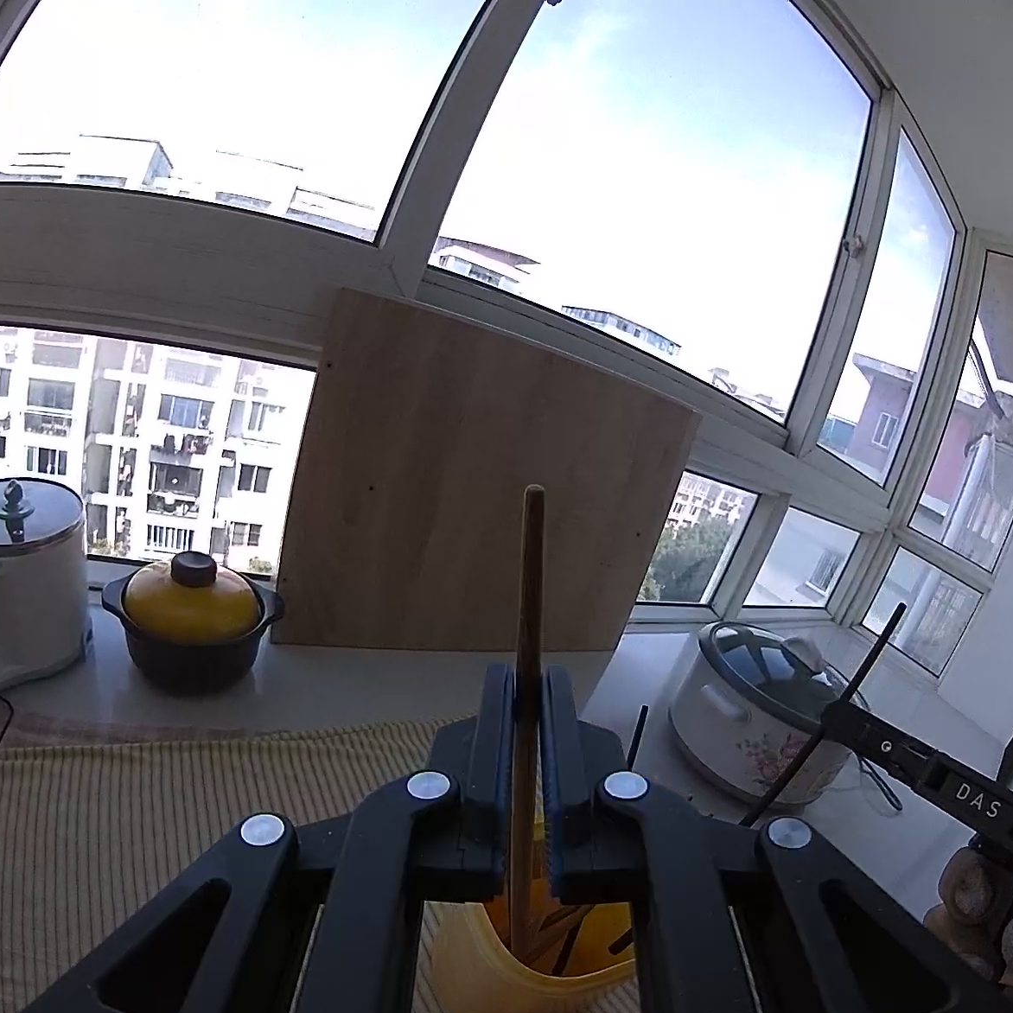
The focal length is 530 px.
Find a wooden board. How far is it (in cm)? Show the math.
Position in the image: (468, 493)
Opposite edges: (448, 651), (521, 340)
Size in the image = √((521 − 448)² + (651 − 340)²) = 319 px
Real size ≈ 41.6 cm
Distance from the camera = focal length × real size / size in the image = 530 × 41.6 / 319 = 69.1 cm
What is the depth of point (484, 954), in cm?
20.2
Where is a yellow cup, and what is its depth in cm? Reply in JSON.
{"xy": [520, 986], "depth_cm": 18.9}
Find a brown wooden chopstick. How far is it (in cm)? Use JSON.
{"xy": [531, 570], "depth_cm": 11.8}
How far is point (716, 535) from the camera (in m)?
1.128
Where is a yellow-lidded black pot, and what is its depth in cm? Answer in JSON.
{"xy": [192, 623], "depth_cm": 42.8}
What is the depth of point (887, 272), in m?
1.081
